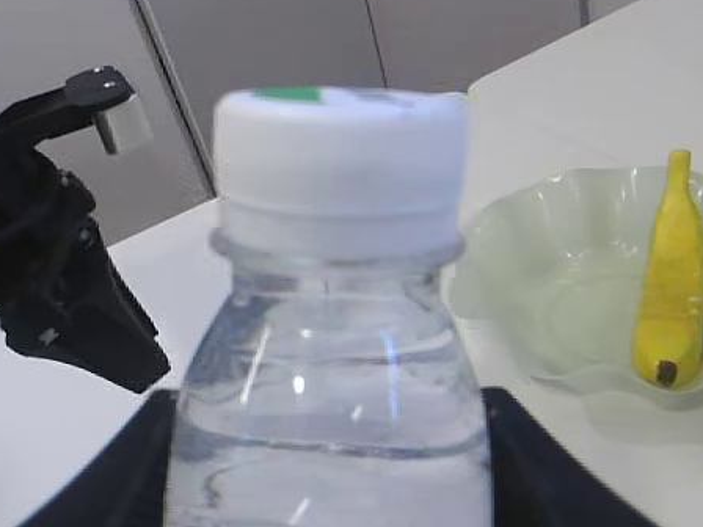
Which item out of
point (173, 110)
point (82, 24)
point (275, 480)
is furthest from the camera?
point (173, 110)

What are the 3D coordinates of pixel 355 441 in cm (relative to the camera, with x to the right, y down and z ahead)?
(0.0, 2.3, 9.9)

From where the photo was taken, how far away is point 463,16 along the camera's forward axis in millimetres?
1582

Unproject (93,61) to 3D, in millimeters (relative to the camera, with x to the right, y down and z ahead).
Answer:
(-427, -333, 1262)

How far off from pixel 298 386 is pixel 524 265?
50.2cm

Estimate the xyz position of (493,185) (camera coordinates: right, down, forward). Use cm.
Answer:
(13.2, -7.2, 71.6)

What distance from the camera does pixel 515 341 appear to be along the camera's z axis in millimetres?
531

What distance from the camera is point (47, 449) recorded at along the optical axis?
1.930 feet

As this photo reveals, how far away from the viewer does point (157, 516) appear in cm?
9.2

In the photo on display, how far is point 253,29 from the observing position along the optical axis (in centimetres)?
138.6

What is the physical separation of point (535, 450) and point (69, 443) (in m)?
0.556

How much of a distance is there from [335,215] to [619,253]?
20.69 inches

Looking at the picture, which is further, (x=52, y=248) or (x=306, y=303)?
(x=52, y=248)

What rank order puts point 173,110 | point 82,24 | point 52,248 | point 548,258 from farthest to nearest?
point 173,110 > point 82,24 > point 548,258 > point 52,248

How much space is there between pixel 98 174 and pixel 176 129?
160mm

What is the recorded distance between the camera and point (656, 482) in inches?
17.04

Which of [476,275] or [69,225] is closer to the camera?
[69,225]

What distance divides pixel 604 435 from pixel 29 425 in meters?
0.437

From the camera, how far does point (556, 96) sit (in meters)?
0.826

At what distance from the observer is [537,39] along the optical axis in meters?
1.676

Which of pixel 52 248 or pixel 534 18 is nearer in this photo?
pixel 52 248

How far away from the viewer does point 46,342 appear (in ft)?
1.128
